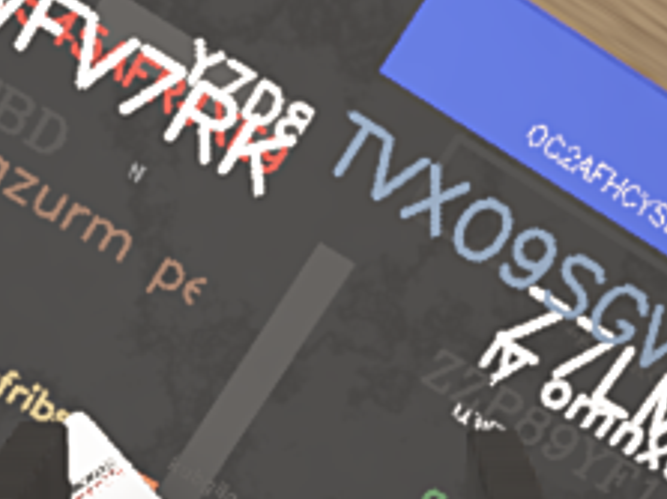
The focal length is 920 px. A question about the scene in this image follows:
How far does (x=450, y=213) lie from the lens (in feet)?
0.891

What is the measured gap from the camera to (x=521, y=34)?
25.8cm

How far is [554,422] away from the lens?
0.291 m

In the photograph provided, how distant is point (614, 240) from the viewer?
10.85 inches

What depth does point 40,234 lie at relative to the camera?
10.57 inches
